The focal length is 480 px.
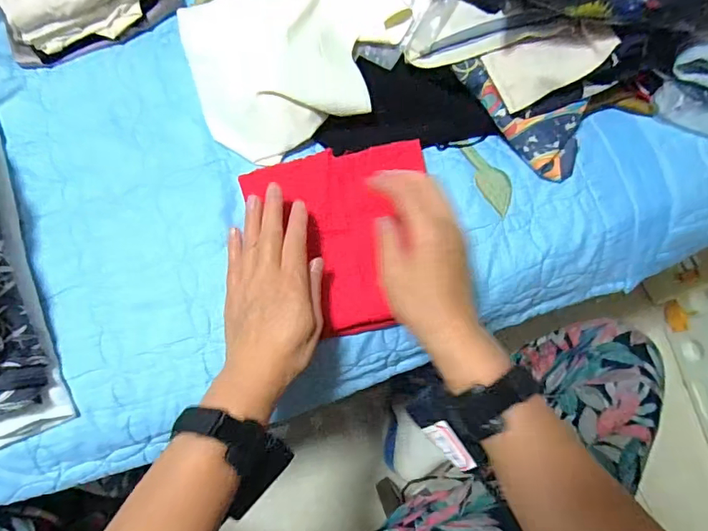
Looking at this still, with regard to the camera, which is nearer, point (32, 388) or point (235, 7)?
point (32, 388)

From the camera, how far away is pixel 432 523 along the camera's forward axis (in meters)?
0.452

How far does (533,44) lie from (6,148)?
1.841 feet

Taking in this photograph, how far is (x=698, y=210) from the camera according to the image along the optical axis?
0.541 metres

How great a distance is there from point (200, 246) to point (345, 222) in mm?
152

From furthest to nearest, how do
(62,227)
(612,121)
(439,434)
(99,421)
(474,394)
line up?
1. (612,121)
2. (62,227)
3. (99,421)
4. (439,434)
5. (474,394)

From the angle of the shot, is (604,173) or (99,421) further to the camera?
(604,173)

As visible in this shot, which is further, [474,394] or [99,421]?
[99,421]

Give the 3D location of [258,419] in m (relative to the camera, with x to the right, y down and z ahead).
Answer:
(-0.072, 0.117, 0.353)

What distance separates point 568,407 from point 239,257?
344 mm

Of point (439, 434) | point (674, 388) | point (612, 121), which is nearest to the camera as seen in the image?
point (439, 434)

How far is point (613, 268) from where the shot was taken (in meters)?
0.551

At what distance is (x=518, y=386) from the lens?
1.095 ft

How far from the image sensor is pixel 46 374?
0.419 meters

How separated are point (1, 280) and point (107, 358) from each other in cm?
11.4

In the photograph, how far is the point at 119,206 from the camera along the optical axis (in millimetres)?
501

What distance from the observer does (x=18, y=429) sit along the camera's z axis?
1.353 feet

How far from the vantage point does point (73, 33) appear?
53.3 centimetres

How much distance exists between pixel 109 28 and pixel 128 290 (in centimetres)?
30.3

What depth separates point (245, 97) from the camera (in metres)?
0.490

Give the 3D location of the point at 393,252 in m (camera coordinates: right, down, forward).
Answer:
(0.030, -0.009, 0.382)

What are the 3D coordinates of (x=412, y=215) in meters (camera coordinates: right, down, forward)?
(0.045, -0.038, 0.379)

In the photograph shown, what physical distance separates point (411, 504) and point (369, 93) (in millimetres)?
430
